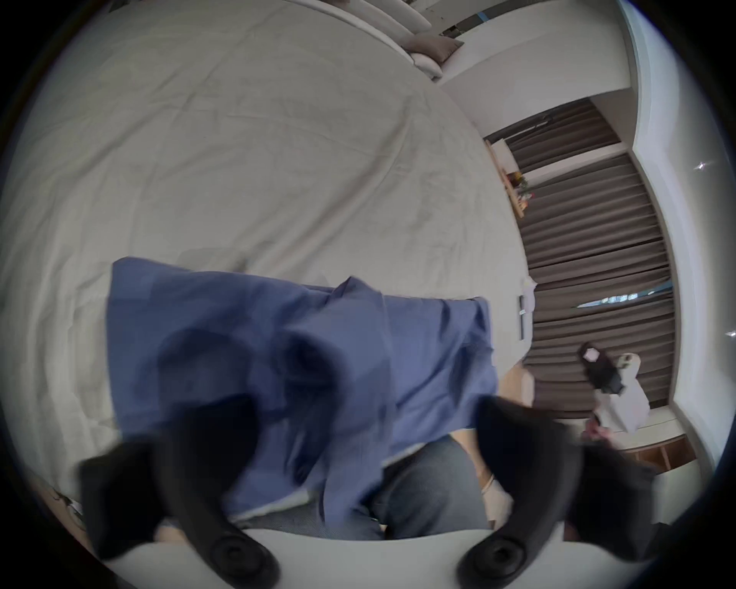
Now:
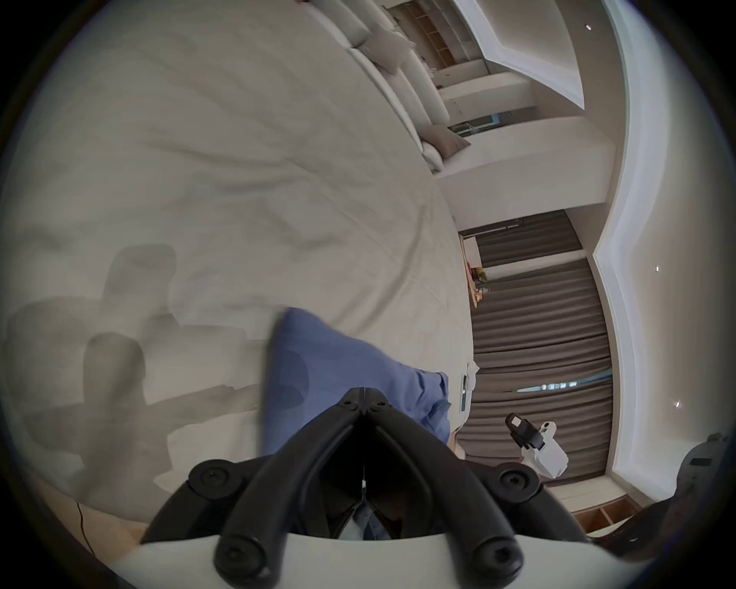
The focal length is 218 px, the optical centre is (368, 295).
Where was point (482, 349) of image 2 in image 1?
[537, 263]
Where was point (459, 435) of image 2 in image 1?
[527, 360]
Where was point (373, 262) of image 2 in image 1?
[306, 157]
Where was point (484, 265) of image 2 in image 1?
[523, 169]
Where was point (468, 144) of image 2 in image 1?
[461, 43]
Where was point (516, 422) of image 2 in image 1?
[592, 357]
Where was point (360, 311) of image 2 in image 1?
[283, 226]
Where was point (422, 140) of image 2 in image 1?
[409, 52]
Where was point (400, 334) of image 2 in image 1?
[389, 249]
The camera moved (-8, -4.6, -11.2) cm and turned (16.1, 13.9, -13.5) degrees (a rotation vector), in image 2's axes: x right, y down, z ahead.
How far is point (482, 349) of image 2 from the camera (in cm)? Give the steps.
Match in image 1: (537, 263)
Lens distortion: too large to triangulate
Depth by eye ≈ 290.0 cm
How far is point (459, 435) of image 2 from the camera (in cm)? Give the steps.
Match in image 1: (527, 360)
Lens distortion: too large to triangulate
Depth by eye ≈ 264.1 cm
